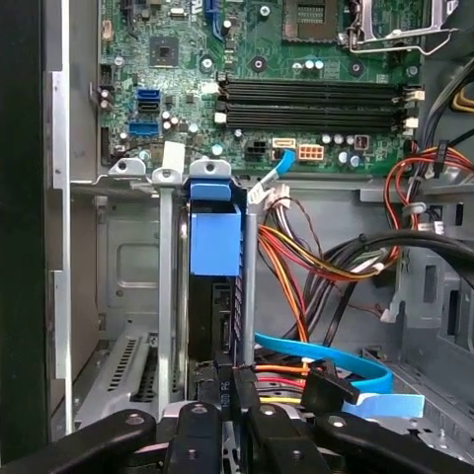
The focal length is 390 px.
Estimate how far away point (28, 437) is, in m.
0.152
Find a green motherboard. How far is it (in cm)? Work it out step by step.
Location: (211, 76)
Endpoints: (99, 84), (407, 88)
Size in the image = sqrt((407 - 99)^2 + (88 - 84)^2) = 308 px
Actual size: about 22.6 cm
Distance from the camera = focal length * actual size / size in the image = 390 * 22.6 / 308 = 28.6 cm
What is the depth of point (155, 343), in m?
0.301
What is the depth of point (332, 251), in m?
0.273
